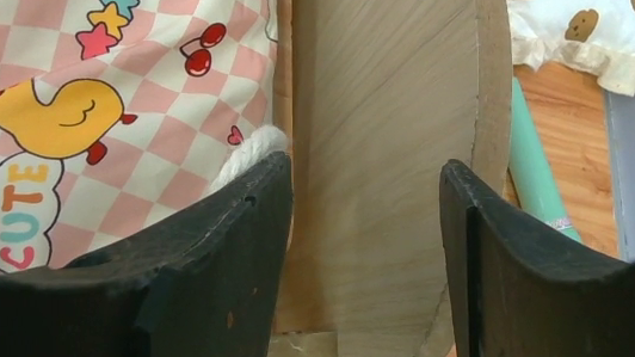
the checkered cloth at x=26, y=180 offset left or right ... left 119 mm
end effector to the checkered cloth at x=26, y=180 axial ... 10 mm
